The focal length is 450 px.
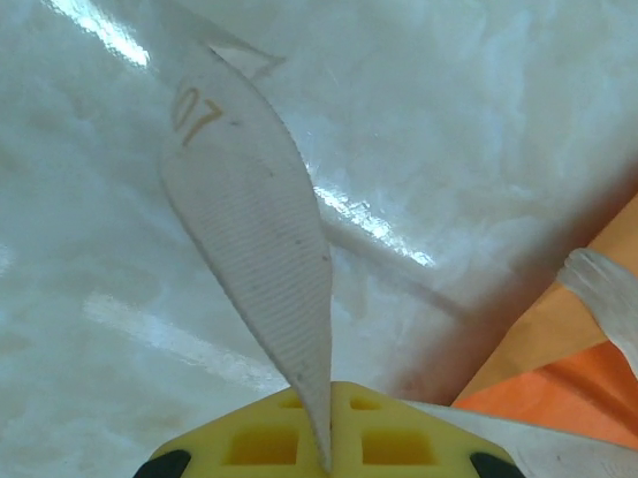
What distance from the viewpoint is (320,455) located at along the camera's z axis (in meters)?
0.062

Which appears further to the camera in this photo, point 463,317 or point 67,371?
point 463,317

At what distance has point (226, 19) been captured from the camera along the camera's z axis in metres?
0.144

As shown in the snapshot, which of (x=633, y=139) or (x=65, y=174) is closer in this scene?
(x=65, y=174)

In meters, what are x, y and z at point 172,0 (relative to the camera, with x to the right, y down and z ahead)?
(-0.045, -0.073, 0.138)

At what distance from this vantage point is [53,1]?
130mm

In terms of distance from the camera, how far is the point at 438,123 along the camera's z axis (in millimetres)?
175

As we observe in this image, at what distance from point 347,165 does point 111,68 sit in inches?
3.37

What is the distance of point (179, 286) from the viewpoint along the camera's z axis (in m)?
0.175

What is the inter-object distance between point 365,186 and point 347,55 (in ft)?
0.159

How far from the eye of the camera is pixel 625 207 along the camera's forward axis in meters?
0.202

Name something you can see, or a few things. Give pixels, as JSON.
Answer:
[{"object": "ribbon", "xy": [255, 224]}]

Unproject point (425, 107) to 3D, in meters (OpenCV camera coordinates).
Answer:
(0.041, -0.050, 0.172)

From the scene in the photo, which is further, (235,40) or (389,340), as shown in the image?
(389,340)

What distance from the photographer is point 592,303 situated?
19.8 cm

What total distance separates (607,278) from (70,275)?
8.60 inches

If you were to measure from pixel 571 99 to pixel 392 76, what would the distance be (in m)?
0.082

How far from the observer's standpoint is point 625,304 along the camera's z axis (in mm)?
196
